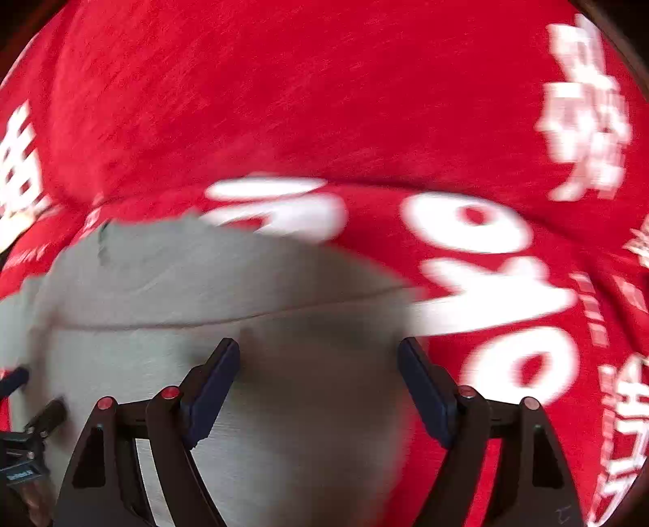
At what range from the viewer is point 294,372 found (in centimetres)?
12.0

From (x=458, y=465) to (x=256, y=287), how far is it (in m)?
0.13

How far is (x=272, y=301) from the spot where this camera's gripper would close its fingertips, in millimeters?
36

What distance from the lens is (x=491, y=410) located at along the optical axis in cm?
6.0

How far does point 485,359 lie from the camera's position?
12.0cm

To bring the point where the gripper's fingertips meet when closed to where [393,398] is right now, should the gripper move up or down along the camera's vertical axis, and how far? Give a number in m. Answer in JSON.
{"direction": "down", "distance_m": 0.025}

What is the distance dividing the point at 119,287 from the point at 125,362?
0.208 feet

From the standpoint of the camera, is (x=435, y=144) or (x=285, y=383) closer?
(x=285, y=383)

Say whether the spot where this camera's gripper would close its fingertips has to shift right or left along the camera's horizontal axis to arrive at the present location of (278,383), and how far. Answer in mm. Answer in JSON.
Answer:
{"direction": "left", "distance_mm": 21}

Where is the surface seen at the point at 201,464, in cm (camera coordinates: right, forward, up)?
(-6.3, 9.5, -10.1)

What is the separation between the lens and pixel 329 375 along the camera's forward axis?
11.8cm

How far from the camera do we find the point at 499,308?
0.14 meters

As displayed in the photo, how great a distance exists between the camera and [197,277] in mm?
147

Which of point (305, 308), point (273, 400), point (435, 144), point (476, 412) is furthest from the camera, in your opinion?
point (435, 144)

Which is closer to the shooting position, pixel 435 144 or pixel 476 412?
pixel 476 412

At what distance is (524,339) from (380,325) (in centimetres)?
11.0

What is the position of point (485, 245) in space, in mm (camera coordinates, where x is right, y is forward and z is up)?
(132, 165, 24)

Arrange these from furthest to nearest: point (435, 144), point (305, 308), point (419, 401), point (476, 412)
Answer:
point (435, 144) → point (305, 308) → point (419, 401) → point (476, 412)

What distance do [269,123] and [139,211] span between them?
0.15m

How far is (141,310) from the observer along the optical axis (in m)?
0.14

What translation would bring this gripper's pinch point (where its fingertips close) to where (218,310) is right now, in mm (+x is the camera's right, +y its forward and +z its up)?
(-59, 6, 17)

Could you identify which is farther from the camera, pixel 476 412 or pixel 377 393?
pixel 377 393

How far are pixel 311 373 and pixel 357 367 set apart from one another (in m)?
0.02

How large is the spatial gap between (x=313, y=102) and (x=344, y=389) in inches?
7.12

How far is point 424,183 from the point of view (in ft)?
0.61

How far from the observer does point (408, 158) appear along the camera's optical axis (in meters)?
0.18

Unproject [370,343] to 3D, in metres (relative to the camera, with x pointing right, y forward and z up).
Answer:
(0.027, 0.125, -0.035)
